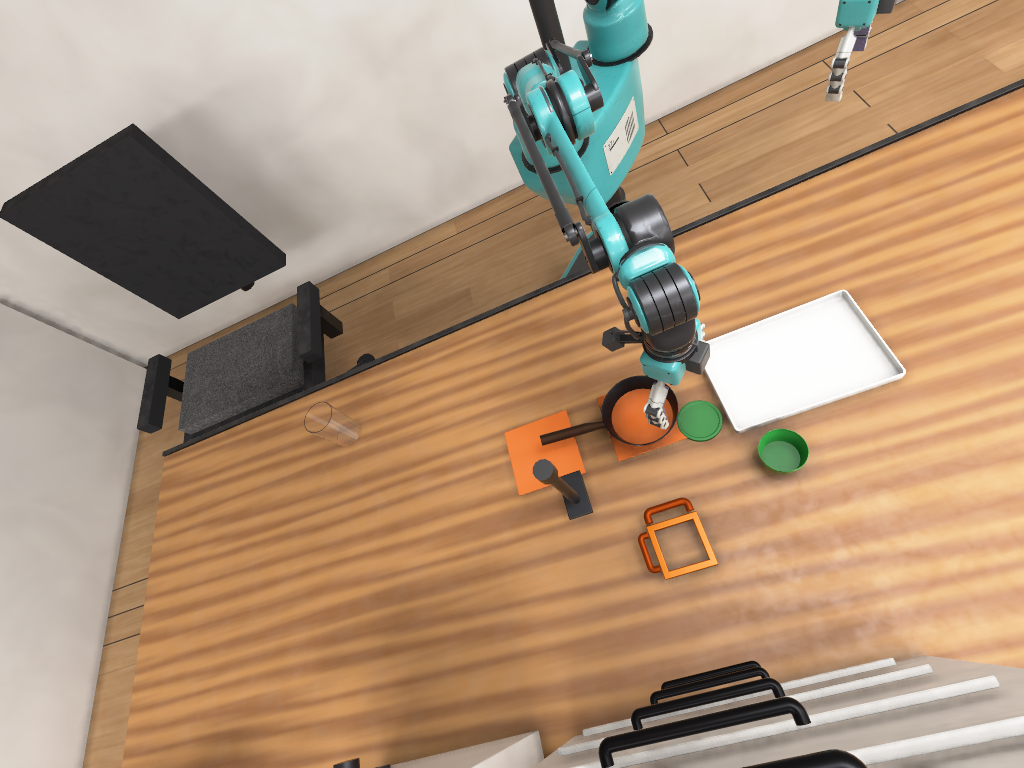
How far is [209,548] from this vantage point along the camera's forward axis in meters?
1.303

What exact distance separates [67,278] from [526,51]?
2.584 meters

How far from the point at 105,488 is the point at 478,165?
267.0cm

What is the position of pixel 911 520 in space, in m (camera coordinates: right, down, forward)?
(0.643, 0.220, 0.808)

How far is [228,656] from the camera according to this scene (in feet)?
3.774

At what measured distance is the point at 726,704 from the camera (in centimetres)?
75.9

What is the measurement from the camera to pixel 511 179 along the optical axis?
2.714 m

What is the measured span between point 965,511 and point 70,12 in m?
2.851

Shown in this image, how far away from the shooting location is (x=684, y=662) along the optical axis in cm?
83.7

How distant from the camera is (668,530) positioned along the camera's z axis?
93.0cm

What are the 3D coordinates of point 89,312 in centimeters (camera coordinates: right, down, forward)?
(-238.9, -40.4, 283.9)

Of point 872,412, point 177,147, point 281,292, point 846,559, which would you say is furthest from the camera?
point 281,292

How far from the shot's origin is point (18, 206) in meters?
1.652

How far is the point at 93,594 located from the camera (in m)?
2.506

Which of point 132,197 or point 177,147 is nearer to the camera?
point 132,197

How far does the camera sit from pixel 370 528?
1157mm

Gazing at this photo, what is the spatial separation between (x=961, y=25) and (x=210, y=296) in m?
3.466

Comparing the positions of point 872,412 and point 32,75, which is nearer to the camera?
point 872,412

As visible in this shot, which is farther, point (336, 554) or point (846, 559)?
point (336, 554)

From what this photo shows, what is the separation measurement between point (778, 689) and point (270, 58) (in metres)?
2.496

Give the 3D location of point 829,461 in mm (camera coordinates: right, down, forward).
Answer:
(559, 136, 883)

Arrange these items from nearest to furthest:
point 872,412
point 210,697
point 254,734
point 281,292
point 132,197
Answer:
point 872,412 → point 254,734 → point 210,697 → point 132,197 → point 281,292

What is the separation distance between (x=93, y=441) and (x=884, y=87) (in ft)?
14.135
